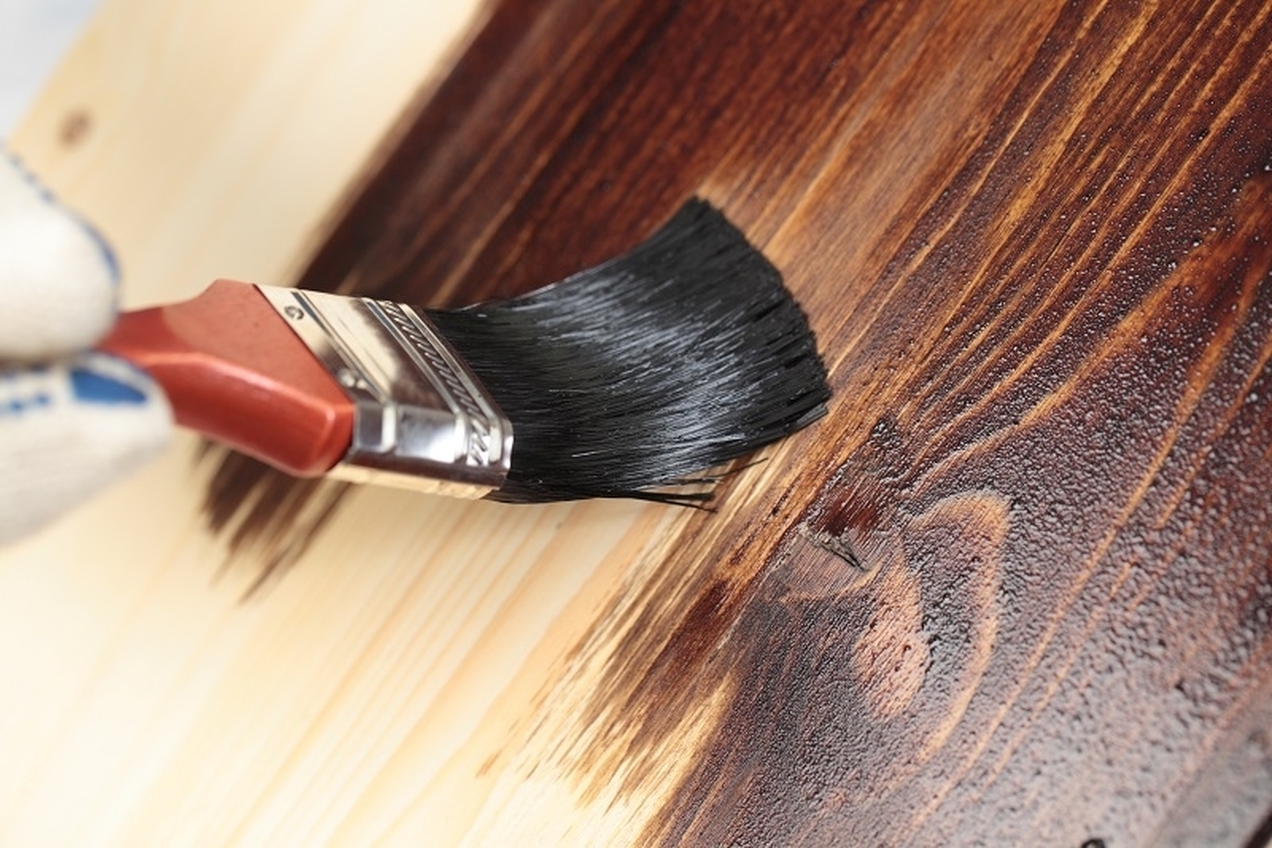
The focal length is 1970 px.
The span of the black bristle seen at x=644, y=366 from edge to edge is 2 inches.
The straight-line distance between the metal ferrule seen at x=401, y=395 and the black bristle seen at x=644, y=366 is 2 inches.
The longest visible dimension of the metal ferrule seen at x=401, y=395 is 2 inches.
